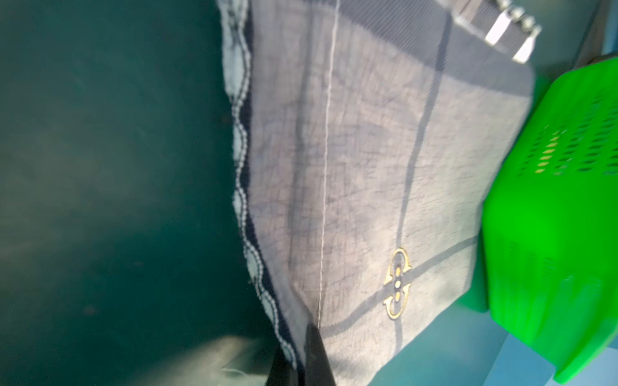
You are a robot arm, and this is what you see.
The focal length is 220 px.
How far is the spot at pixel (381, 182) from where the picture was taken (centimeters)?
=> 9.5 centimeters.
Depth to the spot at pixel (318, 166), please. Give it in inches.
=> 3.0 inches.
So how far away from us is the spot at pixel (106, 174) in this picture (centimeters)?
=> 5.4 centimeters.
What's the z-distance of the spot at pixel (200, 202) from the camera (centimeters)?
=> 6.7 centimeters.
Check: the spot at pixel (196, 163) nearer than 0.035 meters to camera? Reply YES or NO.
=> NO.
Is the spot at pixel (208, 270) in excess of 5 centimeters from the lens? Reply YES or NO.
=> YES.
